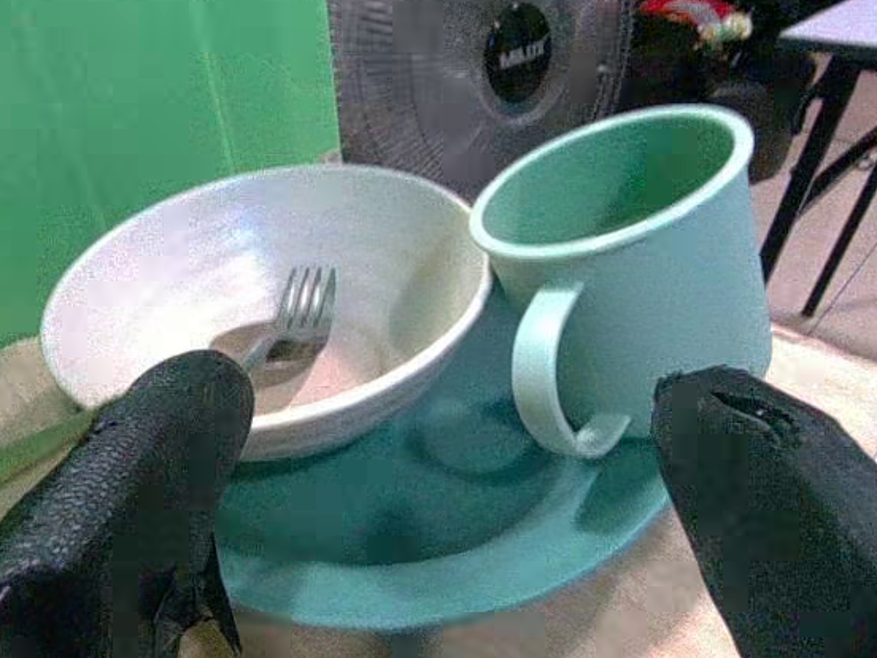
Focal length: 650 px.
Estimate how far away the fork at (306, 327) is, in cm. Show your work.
Physical size: about 2.5 cm
Opposite edges: (277, 312), (328, 339)
Size in the image = sqrt((328 - 277)^2 + (339 - 312)^2) = 58 px
Distance from the camera = focal length * physical size / size in the image = 650 * 2.5 / 58 = 28.0 cm
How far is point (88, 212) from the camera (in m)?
0.307
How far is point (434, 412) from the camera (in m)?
0.245
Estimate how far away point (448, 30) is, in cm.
58.3
